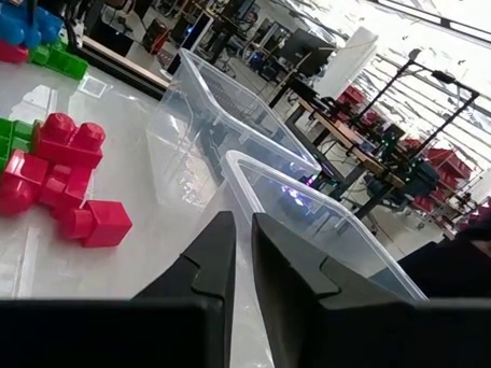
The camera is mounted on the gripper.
Prompt: What's your best estimate of how long the red block seen at (x=96, y=224) is in m? No need to be exact. Return JSON.
Response: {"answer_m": 0.06}

Prompt: Does a 0.087 metres opening suffice to grasp the red block seen at (x=96, y=224) across its width? Return JSON.
Response: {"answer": true}

